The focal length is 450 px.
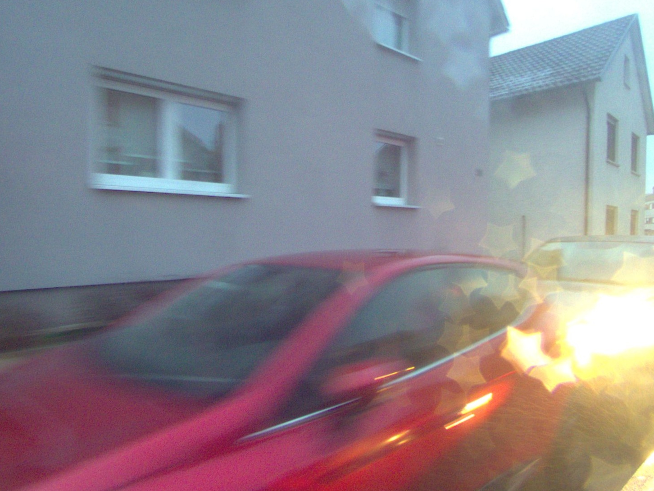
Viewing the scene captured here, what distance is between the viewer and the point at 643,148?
712 inches

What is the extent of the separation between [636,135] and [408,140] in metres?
13.7

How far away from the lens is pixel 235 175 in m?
6.27

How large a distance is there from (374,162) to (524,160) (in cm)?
818

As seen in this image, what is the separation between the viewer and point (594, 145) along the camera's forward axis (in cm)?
1324

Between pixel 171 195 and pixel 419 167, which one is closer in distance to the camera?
pixel 171 195

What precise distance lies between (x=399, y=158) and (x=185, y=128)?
4.62 m

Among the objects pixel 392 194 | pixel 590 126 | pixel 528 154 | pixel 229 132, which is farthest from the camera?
pixel 528 154

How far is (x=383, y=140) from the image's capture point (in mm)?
8412

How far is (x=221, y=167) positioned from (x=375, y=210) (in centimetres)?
288

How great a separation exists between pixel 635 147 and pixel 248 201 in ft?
57.5

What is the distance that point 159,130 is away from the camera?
18.4 ft

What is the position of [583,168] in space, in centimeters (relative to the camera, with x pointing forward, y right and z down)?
(1345, 745, -217)

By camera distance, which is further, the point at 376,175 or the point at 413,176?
the point at 413,176

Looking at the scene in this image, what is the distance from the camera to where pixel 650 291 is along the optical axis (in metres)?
4.07

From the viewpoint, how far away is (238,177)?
20.6ft

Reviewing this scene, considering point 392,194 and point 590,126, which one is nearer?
point 392,194

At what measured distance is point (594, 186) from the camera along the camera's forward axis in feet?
43.6

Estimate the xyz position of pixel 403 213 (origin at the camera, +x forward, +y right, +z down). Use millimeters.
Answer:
(8474, 1424, -582)

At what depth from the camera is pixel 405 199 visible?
8822 millimetres

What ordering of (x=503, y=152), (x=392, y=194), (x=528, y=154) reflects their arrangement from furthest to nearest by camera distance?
(x=503, y=152), (x=528, y=154), (x=392, y=194)

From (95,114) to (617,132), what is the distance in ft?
53.8

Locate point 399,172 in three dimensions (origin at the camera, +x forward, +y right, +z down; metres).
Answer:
(9.05, 1.43, -1.42)
